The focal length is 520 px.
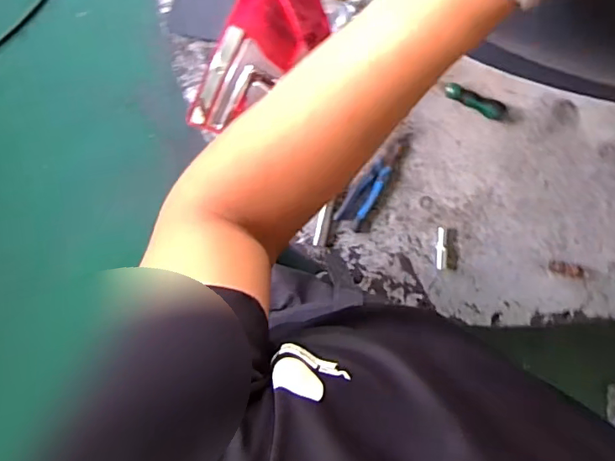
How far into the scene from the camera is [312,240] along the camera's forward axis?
97.0 centimetres

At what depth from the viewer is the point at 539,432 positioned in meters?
0.30

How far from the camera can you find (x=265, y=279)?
374mm

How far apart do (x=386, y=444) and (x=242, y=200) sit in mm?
188

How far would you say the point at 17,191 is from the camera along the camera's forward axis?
162.5 centimetres

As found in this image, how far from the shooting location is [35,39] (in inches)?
58.14

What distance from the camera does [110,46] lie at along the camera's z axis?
156.9 centimetres

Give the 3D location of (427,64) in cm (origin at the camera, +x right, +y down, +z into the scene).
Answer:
(7.0, -9.8, 32.0)

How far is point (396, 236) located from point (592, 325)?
93.0 cm

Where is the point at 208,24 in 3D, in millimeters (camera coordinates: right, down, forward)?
(-180, -368, 941)

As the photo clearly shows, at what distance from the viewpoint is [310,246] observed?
0.97 m

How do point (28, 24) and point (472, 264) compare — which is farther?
point (28, 24)

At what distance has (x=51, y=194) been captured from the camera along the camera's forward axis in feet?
5.60

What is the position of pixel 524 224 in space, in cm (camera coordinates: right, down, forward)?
(41.4, -0.8, 103.6)

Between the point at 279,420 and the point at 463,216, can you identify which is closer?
the point at 279,420

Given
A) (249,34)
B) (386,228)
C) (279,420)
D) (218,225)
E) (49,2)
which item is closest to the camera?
(279,420)

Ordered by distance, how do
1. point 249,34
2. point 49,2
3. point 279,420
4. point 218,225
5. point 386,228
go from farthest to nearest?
point 49,2
point 386,228
point 249,34
point 218,225
point 279,420

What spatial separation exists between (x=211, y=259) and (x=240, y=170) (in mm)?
64

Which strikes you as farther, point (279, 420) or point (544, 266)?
point (544, 266)

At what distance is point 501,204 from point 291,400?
879 mm

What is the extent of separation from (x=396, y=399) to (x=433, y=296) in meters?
0.79

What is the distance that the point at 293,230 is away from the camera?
394 millimetres

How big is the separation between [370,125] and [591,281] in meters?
0.88
